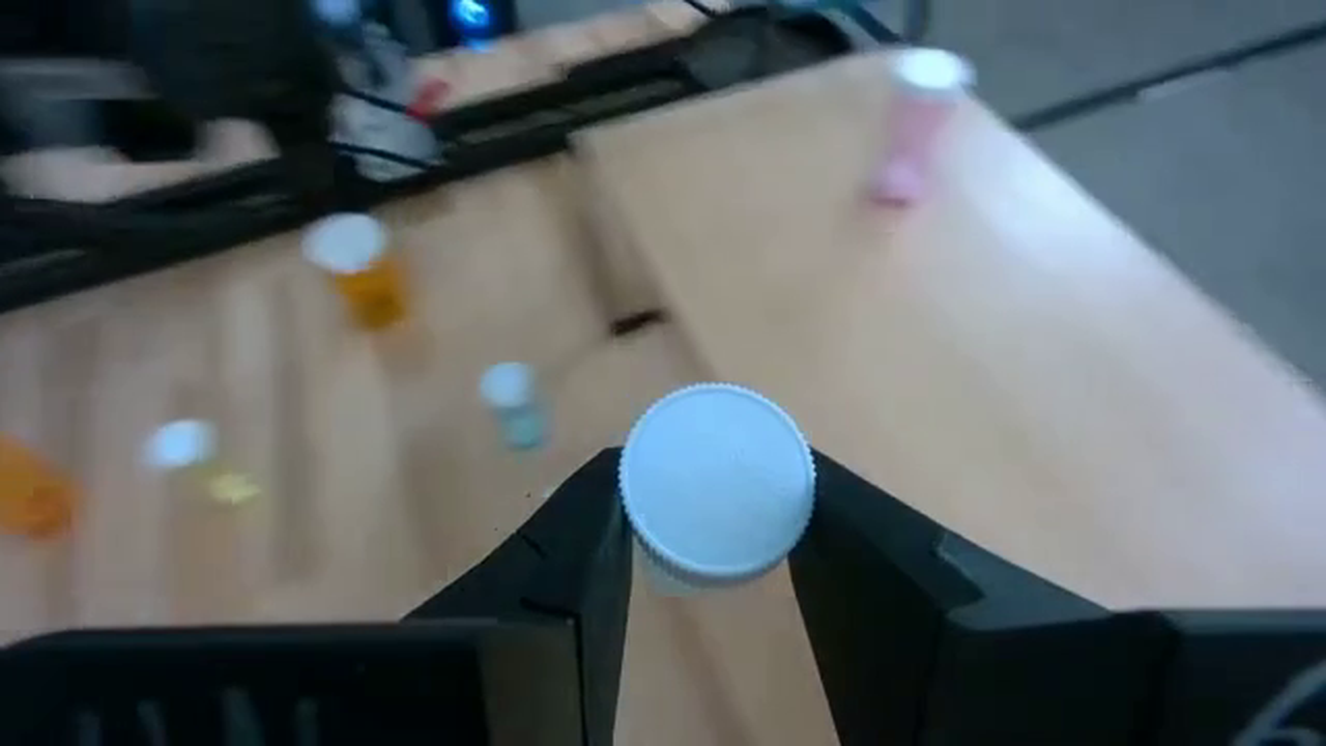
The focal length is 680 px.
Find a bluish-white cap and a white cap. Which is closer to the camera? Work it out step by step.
Bluish-white cap: pixel (181, 444), depth ≈ 41.1 cm
White cap: pixel (715, 473), depth ≈ 8.9 cm
Depths: 8.9 < 41.1
Closer: white cap
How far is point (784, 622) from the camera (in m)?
0.341
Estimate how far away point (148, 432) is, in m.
0.419
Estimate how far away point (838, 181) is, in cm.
31.1
